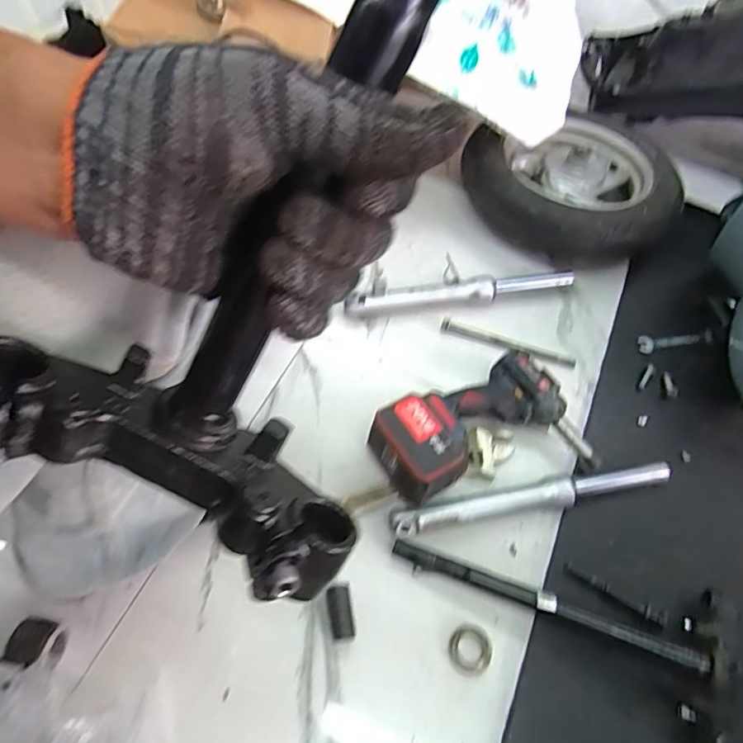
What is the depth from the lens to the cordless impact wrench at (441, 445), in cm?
69.7
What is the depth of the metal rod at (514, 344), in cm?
83.4
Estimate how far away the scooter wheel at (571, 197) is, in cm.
97.1
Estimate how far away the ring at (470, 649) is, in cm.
61.0
